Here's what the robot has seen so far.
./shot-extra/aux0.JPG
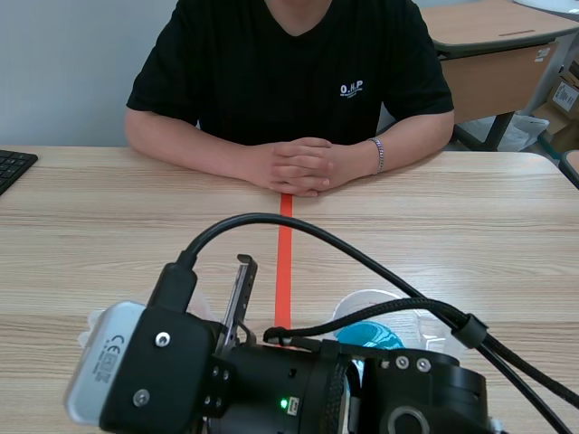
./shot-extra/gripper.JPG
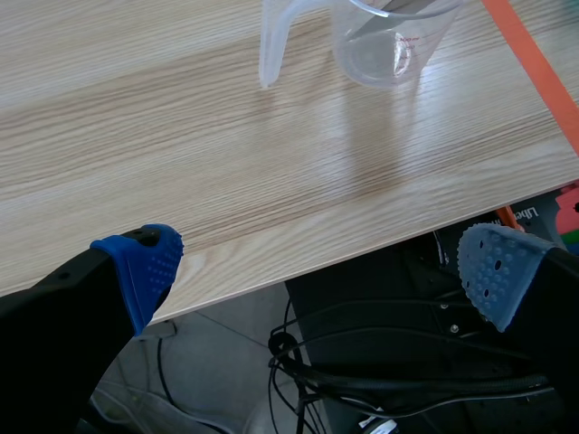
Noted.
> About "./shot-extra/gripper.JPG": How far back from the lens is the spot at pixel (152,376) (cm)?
91.3
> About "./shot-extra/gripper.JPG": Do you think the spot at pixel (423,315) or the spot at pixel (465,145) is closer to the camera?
spot at pixel (465,145)
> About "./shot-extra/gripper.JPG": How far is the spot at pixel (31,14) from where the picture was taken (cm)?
31.5
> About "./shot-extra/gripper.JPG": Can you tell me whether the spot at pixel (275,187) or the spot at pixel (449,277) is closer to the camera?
spot at pixel (275,187)
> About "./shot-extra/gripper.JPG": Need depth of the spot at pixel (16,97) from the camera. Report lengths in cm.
29.2
